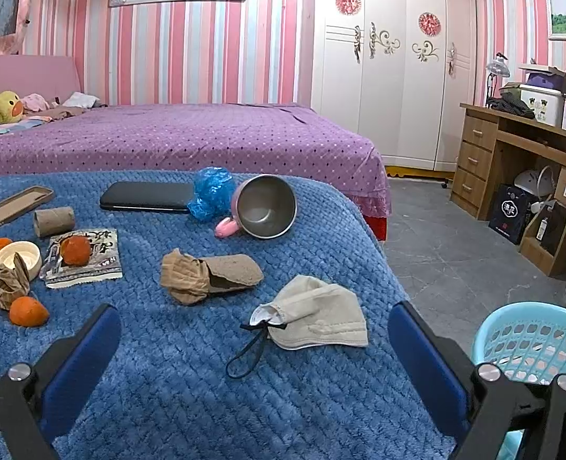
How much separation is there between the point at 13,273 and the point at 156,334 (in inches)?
6.26

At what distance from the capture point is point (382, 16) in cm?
209.5

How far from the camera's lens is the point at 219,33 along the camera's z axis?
2542mm

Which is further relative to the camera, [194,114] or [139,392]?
[194,114]

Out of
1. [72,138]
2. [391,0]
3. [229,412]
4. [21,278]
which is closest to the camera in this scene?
[229,412]

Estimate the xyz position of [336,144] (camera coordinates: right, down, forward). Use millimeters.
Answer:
(197, -306, 1141)

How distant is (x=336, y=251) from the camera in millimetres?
376

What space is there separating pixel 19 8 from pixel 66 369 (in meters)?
2.662

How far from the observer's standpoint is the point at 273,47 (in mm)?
2664

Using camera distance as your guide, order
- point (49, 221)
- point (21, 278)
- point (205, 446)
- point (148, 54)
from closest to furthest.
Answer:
point (205, 446) < point (21, 278) < point (49, 221) < point (148, 54)

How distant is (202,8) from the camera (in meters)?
2.404

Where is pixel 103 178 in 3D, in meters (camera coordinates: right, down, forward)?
(-0.330, -0.092, 0.527)

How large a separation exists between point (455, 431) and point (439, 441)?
15.8cm

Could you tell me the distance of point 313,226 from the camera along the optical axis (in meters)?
0.430

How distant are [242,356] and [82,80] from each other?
3.376m

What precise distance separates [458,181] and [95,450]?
2508mm

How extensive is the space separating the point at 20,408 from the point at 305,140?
117.9 cm

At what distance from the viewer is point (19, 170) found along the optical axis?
989mm

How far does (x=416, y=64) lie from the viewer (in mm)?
2290

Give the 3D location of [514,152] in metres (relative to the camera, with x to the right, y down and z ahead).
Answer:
(1.538, -0.470, 1.692)

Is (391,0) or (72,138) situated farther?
(391,0)

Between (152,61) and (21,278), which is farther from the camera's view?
(152,61)

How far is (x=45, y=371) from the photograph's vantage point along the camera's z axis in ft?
0.200
